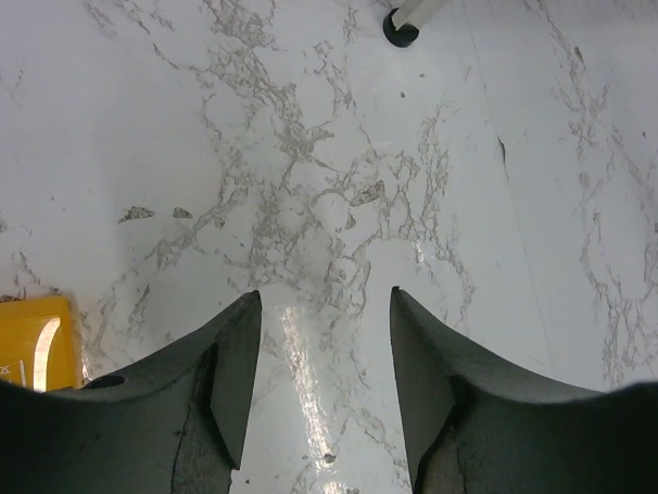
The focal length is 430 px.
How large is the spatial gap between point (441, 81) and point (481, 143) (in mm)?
50

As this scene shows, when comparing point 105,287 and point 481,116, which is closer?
point 105,287

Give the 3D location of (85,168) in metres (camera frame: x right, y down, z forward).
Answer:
(-0.112, -0.036, 0.193)

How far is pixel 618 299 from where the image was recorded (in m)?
0.331

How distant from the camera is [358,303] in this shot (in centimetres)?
24.1

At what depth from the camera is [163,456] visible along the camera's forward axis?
6.2 cm

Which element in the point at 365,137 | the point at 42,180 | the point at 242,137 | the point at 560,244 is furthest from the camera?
the point at 560,244

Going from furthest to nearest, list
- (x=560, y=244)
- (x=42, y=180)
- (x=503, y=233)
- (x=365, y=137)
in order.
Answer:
(x=560, y=244), (x=503, y=233), (x=365, y=137), (x=42, y=180)

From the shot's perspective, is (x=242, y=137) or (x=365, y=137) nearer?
(x=242, y=137)

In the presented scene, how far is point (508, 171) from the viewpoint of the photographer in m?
0.298

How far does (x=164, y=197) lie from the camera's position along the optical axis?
0.206 meters

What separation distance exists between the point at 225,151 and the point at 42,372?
5.04 inches

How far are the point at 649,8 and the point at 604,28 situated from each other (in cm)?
7.8

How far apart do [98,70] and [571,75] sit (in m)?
0.338

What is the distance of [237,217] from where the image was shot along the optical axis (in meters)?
0.219

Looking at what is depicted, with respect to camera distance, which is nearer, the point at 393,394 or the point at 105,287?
the point at 105,287

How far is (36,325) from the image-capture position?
170mm

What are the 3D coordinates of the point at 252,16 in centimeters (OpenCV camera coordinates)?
(-4.2, -12.8, 23.5)

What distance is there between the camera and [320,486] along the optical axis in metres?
0.221

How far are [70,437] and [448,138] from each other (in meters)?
0.275

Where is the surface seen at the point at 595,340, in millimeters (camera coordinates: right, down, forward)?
(200, 70, 315)

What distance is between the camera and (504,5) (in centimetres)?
31.6

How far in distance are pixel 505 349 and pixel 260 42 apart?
0.795 feet
